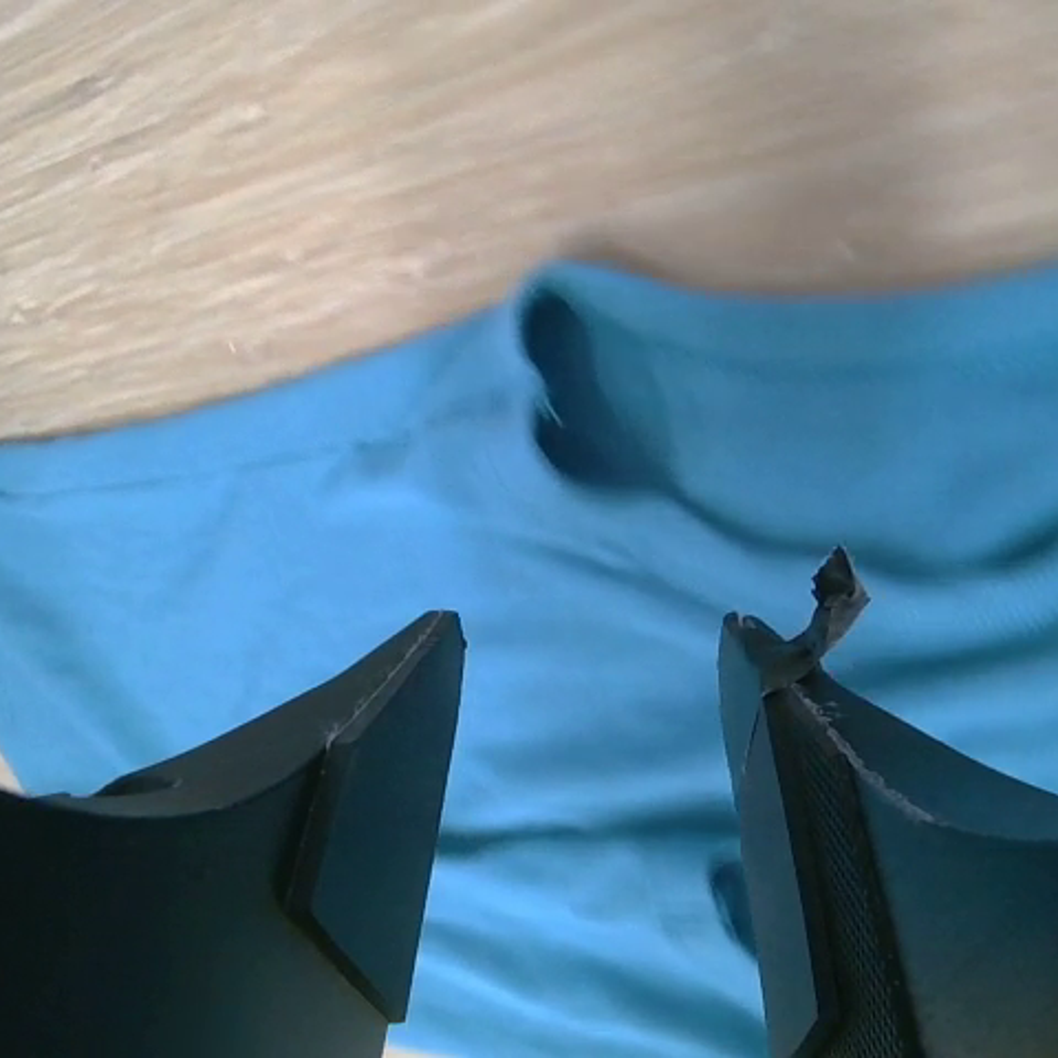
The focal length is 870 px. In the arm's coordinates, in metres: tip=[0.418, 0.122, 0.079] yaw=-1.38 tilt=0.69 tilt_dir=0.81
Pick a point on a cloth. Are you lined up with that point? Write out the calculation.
Cloth: pixel (1052, 457)
Spot straight below the gripper: (705, 528)
Error right in the image ≈ 0.070 m
Error up in the image ≈ 0.024 m
Image right, in the arm's axes = (cos(yaw), sin(yaw)) = (cos(-1.38), sin(-1.38)) = (0.190, -0.982)
Image up, in the arm's axes = (-sin(yaw), cos(yaw)) = (0.982, 0.190)
Move = error right × image right + error up × image up = 0.070 × (0.190, -0.982) + 0.024 × (0.982, 0.190) = (0.037, -0.064) m
Target = tip + move = (0.418, 0.122) + (0.037, -0.064) = (0.455, 0.058) m
Distance to move = √(0.037² + (-0.064)²) = 0.074 m
Lined up (within 0.02 m)? 0.074 ≥ 0.02, so no
